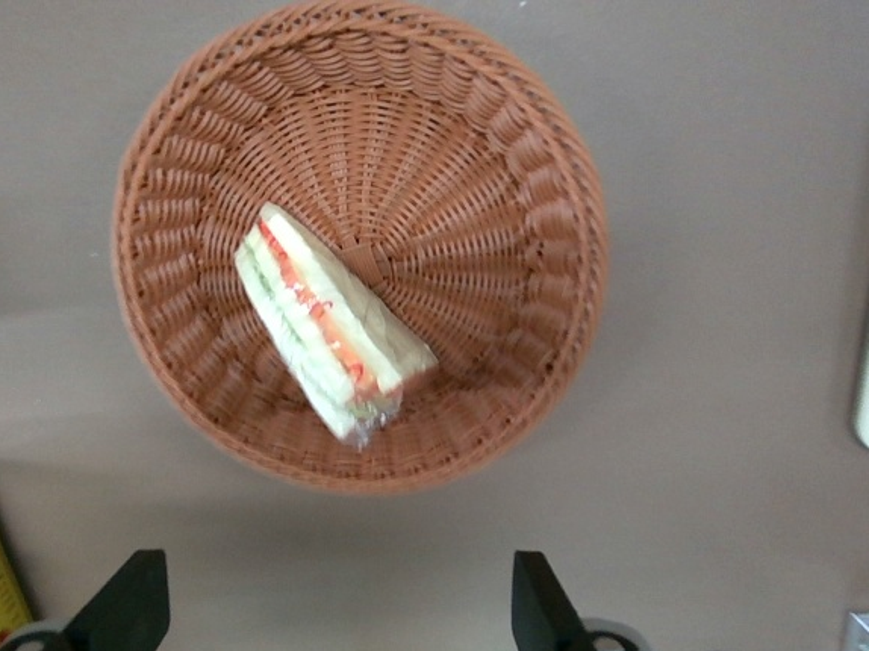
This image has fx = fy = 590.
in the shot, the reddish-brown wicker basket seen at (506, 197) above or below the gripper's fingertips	Above.
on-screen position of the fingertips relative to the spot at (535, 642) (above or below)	Above.
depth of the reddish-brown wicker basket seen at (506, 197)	370 millimetres.
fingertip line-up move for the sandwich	Left 17 millimetres and up 51 millimetres.
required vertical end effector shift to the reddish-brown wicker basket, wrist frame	Up 126 millimetres.
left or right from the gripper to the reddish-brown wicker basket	Right.
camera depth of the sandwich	312 millimetres.
